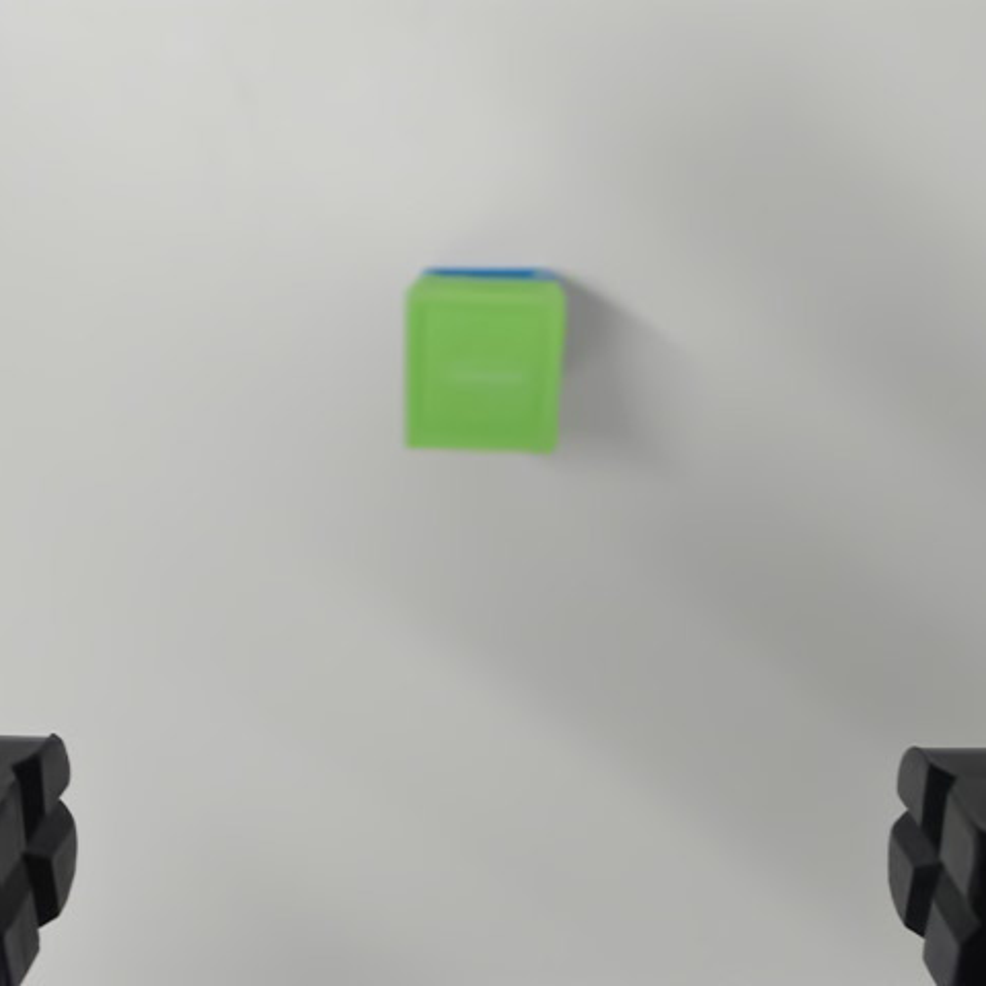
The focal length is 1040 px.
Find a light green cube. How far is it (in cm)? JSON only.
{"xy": [485, 329], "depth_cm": 35.4}
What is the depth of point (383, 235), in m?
0.450
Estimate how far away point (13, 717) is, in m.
0.513
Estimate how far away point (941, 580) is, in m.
0.494
